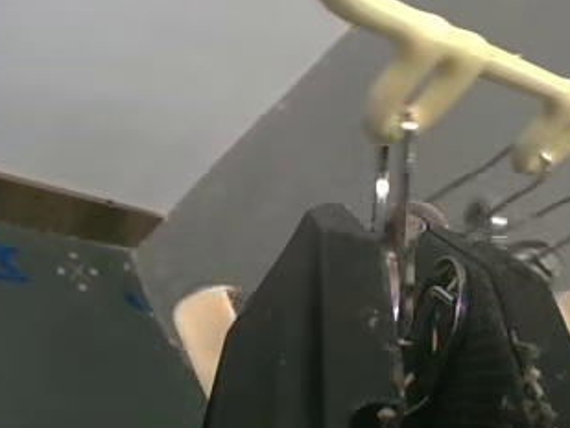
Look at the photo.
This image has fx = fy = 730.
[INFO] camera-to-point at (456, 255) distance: 82 millimetres
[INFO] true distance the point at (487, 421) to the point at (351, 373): 15 millimetres
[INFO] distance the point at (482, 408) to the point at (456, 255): 20 millimetres
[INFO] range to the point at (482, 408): 68 millimetres
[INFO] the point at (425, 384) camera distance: 77 millimetres
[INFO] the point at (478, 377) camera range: 70 millimetres
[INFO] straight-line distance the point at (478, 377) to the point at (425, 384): 8 millimetres
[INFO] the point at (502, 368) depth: 68 millimetres
